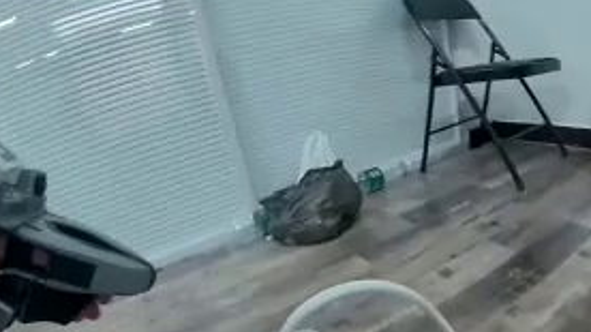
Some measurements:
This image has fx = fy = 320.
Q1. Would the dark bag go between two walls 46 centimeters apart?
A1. yes

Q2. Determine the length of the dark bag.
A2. 32.5 centimeters

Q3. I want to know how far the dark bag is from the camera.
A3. 99.8 centimeters

